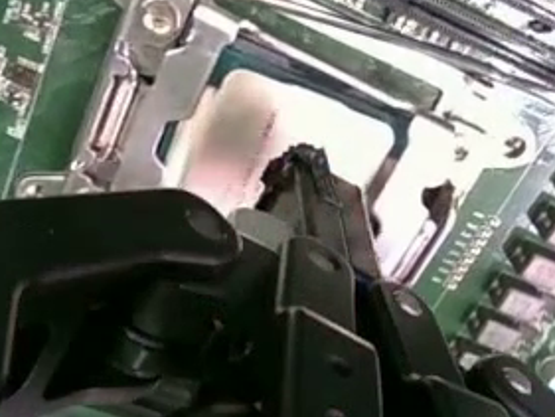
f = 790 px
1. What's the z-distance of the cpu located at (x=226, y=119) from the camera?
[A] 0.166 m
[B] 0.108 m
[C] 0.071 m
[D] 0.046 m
A
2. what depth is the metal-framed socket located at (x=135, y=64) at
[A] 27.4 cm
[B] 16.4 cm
B
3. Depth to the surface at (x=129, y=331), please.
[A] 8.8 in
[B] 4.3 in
B
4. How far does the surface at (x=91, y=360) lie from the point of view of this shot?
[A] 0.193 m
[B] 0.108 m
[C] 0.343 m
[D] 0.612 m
B
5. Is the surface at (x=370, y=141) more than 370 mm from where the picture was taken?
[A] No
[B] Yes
A
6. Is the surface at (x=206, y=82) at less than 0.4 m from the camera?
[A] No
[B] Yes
B
